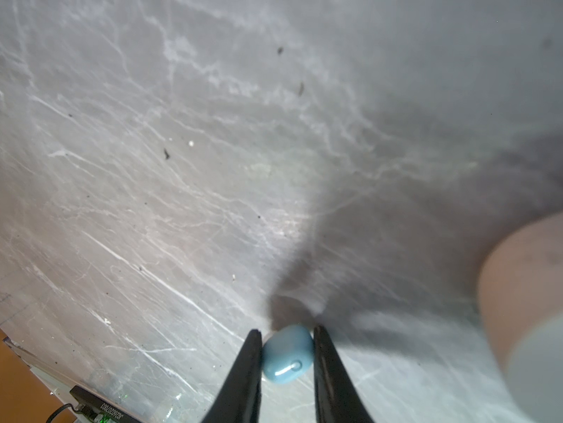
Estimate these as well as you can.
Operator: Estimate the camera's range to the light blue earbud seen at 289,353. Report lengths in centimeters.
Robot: The camera is 8.6 cm from the light blue earbud seen at 289,353.
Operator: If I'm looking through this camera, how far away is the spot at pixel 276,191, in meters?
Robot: Maybe 0.072 m.
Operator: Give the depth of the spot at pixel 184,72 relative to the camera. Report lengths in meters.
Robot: I'd say 0.066 m.
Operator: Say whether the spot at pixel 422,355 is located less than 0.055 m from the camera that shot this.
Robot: no
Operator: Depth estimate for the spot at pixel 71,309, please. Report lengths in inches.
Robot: About 8.3 in from the camera.
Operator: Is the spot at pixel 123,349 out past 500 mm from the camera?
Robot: no
